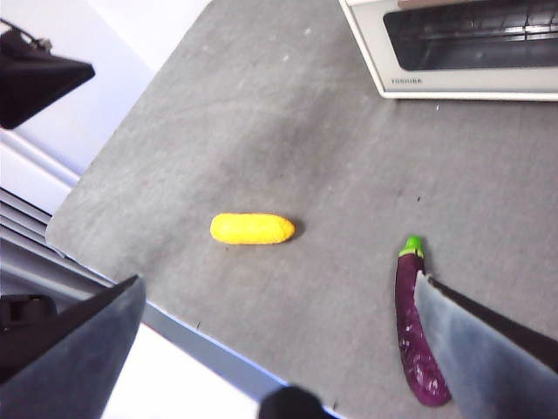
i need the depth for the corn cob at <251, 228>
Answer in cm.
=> 52
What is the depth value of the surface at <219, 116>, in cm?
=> 75
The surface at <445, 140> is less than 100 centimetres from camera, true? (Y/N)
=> Y.
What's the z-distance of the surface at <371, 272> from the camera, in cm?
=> 45
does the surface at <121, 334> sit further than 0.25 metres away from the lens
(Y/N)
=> N.
